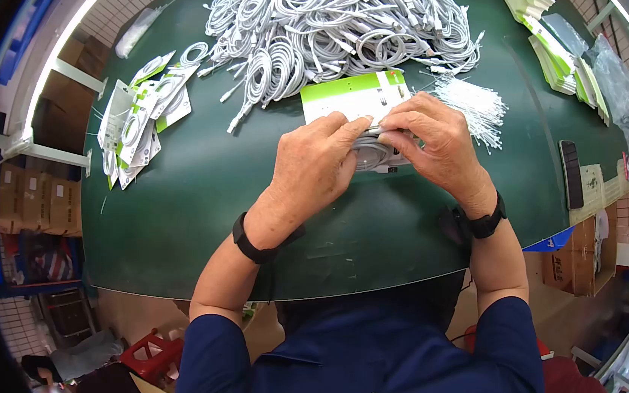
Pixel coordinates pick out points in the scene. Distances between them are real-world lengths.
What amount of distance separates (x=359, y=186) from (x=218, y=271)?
0.856 feet

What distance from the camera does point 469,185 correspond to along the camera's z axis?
22.3 centimetres

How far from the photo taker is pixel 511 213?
308 mm

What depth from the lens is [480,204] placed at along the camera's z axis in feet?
0.76

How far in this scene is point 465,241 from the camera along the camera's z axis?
29.4 cm

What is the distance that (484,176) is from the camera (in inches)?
9.17

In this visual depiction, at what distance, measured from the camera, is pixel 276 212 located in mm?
260

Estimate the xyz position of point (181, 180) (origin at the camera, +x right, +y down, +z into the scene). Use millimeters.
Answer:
(-278, -34, 430)

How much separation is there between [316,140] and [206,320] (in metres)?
0.28

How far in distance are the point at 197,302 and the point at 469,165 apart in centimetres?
41.6

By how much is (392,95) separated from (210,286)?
1.343 feet

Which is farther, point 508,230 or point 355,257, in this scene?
point 355,257

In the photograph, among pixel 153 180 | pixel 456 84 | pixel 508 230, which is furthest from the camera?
pixel 153 180

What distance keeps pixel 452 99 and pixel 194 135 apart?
51.7 centimetres

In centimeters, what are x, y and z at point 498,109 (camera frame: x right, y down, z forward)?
(35.2, -17.0, 32.4)

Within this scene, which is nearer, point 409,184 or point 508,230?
point 508,230

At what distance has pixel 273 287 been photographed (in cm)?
37.9

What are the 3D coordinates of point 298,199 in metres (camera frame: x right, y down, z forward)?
(-0.017, 0.003, 0.251)

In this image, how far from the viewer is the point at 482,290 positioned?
11.44 inches

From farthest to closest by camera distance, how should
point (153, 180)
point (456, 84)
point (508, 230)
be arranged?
point (153, 180) > point (456, 84) > point (508, 230)

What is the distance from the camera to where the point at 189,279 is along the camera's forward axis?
0.41m

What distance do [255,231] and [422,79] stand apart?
413 millimetres

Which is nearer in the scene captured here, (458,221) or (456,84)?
(458,221)
